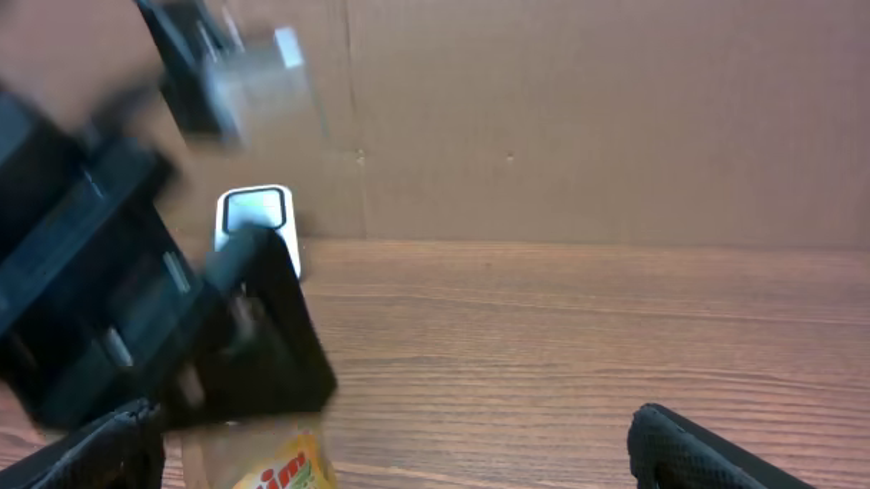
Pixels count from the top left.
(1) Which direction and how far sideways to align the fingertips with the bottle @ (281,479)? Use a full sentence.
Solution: Measured sideways from the fingers, the position of the bottle @ (281,479) is 5.1 cm left.
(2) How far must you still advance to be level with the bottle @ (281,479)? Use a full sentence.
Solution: The fingertips would come level with the bottle @ (281,479) after a forward move of 6.0 cm.
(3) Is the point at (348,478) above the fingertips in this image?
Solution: No.
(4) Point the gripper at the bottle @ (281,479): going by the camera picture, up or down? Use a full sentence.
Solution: To line up on the bottle @ (281,479), the camera view shows the gripper should go down.
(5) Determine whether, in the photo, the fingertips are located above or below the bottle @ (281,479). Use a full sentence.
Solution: In the photo, the fingertips are above the bottle @ (281,479).
